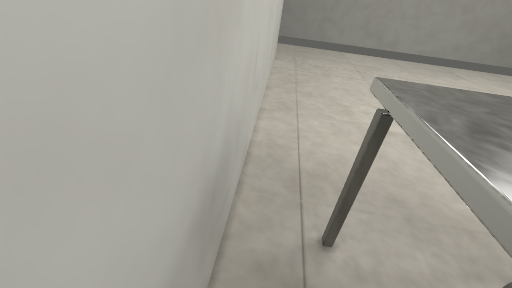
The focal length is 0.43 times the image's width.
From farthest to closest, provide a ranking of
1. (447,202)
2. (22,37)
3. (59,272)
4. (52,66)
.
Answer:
1. (447,202)
2. (59,272)
3. (52,66)
4. (22,37)

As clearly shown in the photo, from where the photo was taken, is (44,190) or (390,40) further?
(390,40)

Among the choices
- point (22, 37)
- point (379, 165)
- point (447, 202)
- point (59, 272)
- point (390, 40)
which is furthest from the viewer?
point (390, 40)

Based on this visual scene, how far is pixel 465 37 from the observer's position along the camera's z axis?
21.812 feet

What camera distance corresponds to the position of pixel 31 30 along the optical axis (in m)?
0.136

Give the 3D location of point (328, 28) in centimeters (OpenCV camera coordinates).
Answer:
(218.2, -347.6, 697.7)

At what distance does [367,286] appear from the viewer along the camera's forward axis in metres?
1.010

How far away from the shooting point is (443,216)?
1417 mm

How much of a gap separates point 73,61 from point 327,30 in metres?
7.964

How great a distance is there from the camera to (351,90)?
3332mm

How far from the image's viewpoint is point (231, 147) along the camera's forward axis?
96.8 centimetres

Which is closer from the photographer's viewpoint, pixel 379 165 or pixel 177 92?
pixel 177 92

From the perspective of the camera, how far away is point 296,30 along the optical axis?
23.349 feet

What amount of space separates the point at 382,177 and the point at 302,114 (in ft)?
3.408

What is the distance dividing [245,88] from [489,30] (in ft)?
29.515

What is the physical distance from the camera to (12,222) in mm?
143

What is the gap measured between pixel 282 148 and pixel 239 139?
0.731 meters

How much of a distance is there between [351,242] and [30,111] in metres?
1.328

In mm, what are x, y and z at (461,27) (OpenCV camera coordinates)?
(5795, -3285, 6537)

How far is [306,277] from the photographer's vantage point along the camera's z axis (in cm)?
101.3

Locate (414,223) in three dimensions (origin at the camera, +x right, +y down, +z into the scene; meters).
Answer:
(0.919, 0.461, 1.344)

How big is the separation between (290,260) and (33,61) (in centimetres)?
113.9
